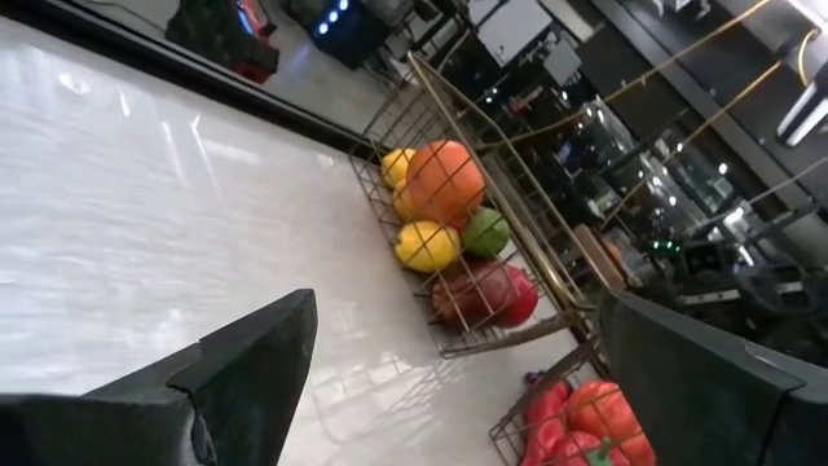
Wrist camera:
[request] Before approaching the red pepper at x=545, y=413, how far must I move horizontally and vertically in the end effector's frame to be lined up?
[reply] 4.1 inches to the right / 8.8 inches down.
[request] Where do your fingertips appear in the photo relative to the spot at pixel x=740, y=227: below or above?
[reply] Below.
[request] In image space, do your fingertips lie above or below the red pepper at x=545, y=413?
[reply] Above.
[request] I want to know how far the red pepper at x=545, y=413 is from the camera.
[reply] 14.9 inches.
